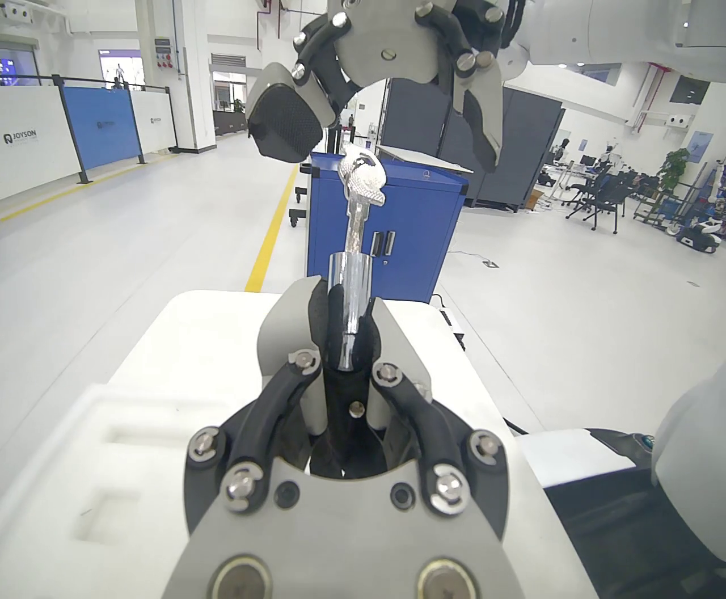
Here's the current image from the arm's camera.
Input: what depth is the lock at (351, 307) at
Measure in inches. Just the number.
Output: 4.4
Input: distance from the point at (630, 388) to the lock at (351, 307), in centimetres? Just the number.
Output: 215.1
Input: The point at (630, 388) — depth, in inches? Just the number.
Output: 56.7
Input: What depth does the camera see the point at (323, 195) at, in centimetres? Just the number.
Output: 103.2
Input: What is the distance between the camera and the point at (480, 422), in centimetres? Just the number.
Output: 40.4
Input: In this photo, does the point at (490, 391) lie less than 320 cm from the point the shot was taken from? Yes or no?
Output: Yes.
